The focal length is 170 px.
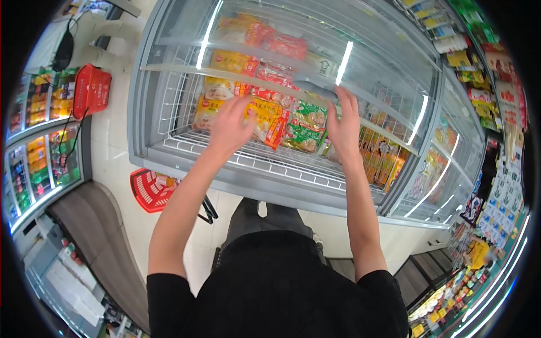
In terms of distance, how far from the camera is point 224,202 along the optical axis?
4.604 ft

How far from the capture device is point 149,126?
0.458 metres

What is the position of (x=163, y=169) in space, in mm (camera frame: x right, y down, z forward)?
(-345, -8, 485)

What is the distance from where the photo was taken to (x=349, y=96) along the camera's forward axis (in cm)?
30.6

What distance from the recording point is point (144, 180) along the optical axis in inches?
41.70

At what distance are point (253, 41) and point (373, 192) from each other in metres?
0.896

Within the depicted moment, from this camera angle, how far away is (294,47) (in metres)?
0.706

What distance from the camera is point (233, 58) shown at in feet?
2.254

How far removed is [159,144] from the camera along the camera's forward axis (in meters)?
0.530

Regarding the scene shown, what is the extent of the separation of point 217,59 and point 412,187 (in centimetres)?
126.6

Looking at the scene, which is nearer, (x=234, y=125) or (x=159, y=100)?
(x=234, y=125)

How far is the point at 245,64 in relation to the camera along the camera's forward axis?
28.15 inches

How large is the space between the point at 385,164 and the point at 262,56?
2.743 feet

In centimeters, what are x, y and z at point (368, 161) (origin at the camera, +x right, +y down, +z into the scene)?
(58.9, -6.1, 92.1)

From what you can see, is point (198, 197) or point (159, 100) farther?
point (159, 100)

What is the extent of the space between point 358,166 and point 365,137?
82.7 centimetres

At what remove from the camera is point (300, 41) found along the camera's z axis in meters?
0.715

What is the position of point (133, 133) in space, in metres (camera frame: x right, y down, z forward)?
(-0.445, -0.127, 0.427)

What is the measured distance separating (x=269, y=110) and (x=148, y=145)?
0.591 metres

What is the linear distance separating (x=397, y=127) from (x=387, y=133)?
73.1 cm
